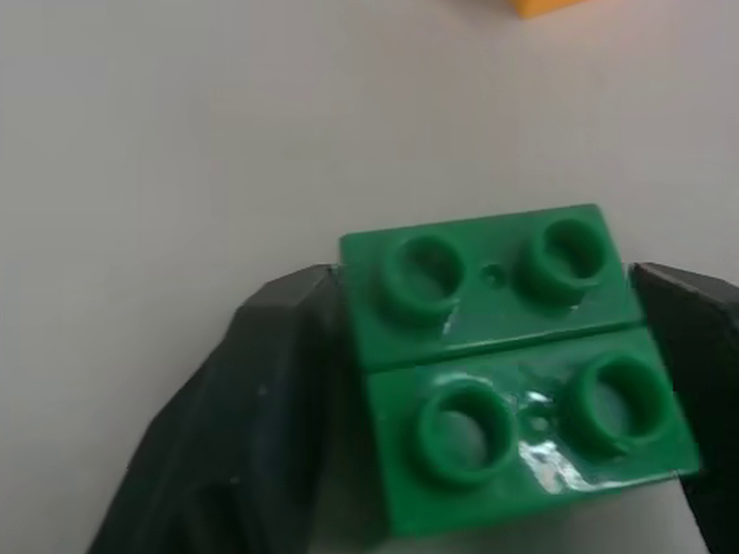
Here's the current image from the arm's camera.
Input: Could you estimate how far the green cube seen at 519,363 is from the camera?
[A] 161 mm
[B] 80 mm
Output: B
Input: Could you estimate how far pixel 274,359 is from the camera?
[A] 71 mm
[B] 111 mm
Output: A
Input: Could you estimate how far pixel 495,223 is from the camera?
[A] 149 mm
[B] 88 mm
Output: B
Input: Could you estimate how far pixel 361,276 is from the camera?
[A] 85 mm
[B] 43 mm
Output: A
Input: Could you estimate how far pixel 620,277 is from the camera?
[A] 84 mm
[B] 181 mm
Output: A
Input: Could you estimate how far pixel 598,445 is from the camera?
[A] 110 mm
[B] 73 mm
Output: B
